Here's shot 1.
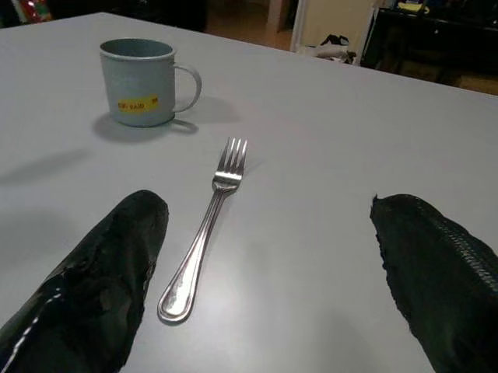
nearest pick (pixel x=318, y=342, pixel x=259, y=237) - Pixel x=318, y=342
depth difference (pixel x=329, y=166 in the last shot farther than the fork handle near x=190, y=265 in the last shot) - 12 centimetres
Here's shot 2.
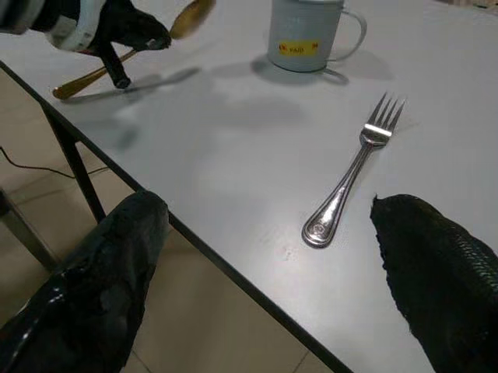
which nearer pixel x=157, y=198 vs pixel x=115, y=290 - Pixel x=115, y=290
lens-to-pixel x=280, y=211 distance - 23 centimetres
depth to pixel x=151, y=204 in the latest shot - 9 centimetres
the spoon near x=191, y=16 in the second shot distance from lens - 32 centimetres
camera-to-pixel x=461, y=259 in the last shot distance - 6 centimetres
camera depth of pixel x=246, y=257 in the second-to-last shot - 23 centimetres
